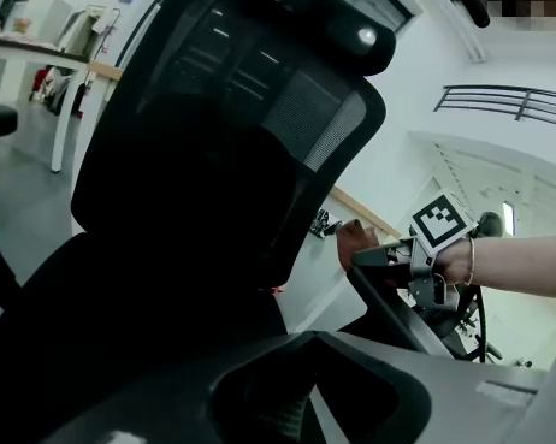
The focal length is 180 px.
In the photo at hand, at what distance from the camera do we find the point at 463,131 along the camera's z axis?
1553 mm

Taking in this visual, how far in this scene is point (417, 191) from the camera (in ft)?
9.868

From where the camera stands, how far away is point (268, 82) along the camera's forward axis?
29.8 centimetres

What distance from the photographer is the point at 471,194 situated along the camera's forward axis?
8.884 ft

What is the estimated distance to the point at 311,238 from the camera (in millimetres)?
2430

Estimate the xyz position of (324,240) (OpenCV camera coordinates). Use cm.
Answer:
(65.2, 25.2, 251.4)

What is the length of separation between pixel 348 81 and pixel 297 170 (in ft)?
0.751

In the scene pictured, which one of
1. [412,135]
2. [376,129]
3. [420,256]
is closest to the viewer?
[420,256]

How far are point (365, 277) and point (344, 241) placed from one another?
92 millimetres

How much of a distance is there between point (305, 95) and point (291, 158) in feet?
0.417

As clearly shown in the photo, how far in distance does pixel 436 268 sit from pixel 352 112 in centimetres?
35.3

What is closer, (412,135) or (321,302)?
(321,302)

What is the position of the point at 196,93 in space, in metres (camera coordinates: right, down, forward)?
(-0.141, -0.214, 0.272)

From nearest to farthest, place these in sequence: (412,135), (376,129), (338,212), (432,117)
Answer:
(376,129) < (338,212) < (432,117) < (412,135)

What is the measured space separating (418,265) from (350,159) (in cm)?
26.8

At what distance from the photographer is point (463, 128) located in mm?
1562

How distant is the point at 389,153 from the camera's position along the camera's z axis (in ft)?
8.721

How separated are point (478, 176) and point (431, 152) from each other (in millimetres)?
1006

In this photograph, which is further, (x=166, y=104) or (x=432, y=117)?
(x=432, y=117)

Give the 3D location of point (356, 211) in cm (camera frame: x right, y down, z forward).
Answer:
(20.8, -3.2, 45.5)

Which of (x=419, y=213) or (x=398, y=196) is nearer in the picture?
(x=419, y=213)

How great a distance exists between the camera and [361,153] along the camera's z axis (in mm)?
2647

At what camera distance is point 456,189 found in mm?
3018
